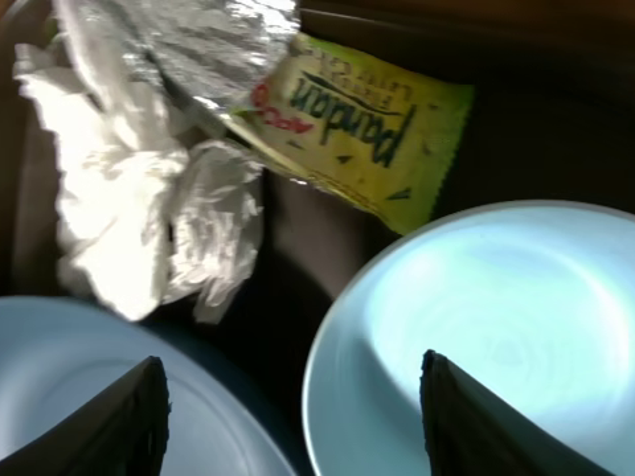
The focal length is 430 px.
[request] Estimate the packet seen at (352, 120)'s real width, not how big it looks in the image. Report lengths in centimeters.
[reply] about 6.8cm
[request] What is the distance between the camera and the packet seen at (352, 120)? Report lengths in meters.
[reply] about 0.146m
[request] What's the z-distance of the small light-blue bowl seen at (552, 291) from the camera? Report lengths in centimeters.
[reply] about 14.6cm
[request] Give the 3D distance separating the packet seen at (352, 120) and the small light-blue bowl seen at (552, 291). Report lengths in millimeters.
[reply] about 90mm
